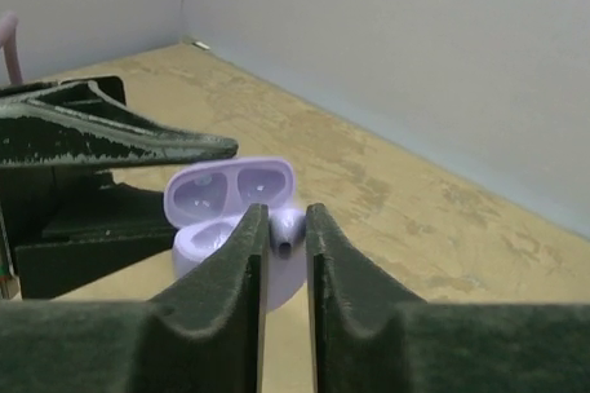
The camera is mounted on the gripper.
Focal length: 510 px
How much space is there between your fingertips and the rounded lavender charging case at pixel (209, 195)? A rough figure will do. about 3 centimeters
